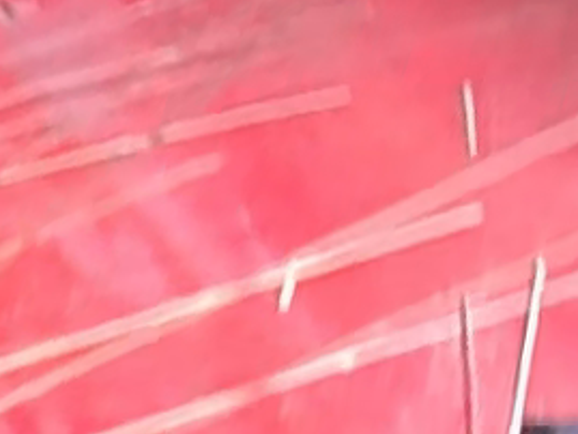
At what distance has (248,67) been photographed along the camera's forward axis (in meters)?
0.955

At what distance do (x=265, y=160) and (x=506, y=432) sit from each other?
278 millimetres

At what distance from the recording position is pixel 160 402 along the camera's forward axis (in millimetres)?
703

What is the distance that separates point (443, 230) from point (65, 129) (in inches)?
11.44

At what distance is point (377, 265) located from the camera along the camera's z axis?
0.803 m

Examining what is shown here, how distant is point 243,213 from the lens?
0.831 metres

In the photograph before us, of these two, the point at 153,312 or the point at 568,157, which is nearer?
the point at 153,312

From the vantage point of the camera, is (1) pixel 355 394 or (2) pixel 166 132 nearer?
(1) pixel 355 394

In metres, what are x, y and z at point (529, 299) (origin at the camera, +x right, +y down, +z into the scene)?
(0.139, 0.049, 0.739)

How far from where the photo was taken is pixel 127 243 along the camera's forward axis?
0.800 metres

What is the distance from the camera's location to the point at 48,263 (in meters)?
0.799

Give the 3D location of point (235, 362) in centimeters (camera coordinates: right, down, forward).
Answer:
(-3.2, 8.7, 73.6)

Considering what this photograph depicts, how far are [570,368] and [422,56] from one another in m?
0.322

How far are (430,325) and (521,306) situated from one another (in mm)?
55

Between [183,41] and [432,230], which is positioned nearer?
[432,230]

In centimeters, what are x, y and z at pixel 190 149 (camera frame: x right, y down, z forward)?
(-7.0, -4.8, 86.7)

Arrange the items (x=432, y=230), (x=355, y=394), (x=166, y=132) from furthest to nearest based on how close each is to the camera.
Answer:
(x=166, y=132) → (x=432, y=230) → (x=355, y=394)

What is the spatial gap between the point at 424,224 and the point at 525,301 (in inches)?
3.60

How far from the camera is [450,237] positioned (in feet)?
2.692

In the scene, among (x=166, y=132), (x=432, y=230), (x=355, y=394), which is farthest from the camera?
(x=166, y=132)

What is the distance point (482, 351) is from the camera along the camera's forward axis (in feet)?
2.437

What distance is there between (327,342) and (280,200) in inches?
4.85

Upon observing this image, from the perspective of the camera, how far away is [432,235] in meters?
0.819
